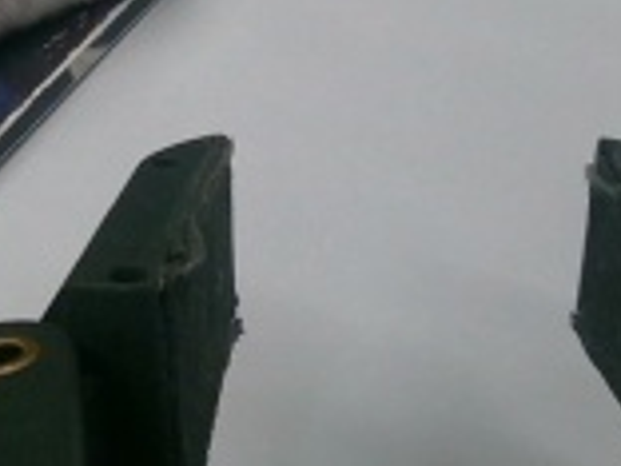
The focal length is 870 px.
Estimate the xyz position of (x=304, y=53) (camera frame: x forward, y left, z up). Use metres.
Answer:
(0.211, 0.001, 0.044)

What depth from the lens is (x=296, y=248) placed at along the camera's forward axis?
17.0 centimetres

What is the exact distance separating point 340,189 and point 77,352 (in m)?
0.108

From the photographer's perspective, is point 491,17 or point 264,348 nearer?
point 264,348

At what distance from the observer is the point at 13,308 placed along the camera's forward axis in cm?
16.6

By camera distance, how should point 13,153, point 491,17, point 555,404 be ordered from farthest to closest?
point 491,17 > point 13,153 > point 555,404

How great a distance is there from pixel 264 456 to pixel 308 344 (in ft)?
0.072

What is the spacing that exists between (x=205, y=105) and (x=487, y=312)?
84 millimetres

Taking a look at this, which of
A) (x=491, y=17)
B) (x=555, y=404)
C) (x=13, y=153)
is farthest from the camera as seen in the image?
(x=491, y=17)

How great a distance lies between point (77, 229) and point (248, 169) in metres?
0.037

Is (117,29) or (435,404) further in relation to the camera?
(117,29)

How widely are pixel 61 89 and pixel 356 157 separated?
0.072m

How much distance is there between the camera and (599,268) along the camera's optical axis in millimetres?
100

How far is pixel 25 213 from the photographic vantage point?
0.181 m

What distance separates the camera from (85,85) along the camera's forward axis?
0.207 meters

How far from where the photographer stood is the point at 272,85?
203 millimetres

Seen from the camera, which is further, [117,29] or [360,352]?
[117,29]

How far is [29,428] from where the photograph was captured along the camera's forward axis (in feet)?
0.210

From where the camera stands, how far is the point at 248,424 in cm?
14.6

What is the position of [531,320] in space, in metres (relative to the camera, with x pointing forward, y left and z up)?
(0.156, -0.040, -0.016)

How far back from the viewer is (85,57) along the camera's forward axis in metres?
0.208

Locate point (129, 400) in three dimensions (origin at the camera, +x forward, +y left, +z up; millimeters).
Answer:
(78, 16, -15)
